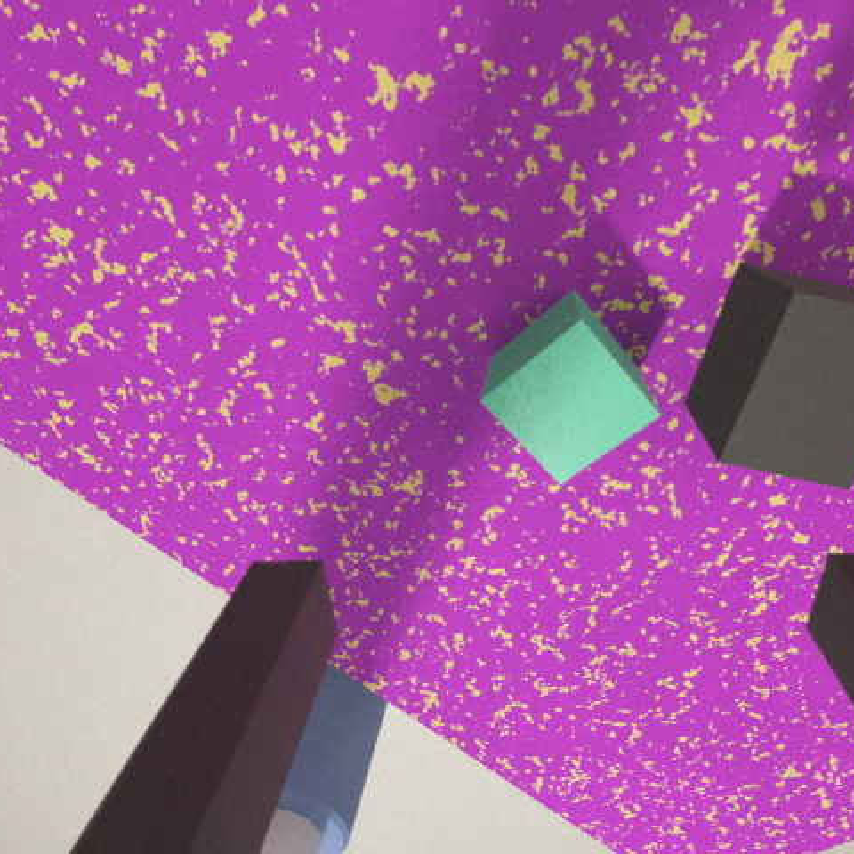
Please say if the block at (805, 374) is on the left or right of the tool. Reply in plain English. Pretty sure it's right.
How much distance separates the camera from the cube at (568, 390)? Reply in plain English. Estimated at 18 cm.
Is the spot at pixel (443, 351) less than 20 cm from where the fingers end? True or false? True.
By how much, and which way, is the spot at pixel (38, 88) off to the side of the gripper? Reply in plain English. Something like 17 cm left.
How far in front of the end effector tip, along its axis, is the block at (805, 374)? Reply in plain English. The block at (805, 374): 8 cm.
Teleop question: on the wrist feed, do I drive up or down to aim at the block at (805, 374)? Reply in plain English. Go up to aim at the block at (805, 374).
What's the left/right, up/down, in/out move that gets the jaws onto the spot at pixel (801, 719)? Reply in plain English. It's 15 cm right, 21 cm down and 12 cm forward.
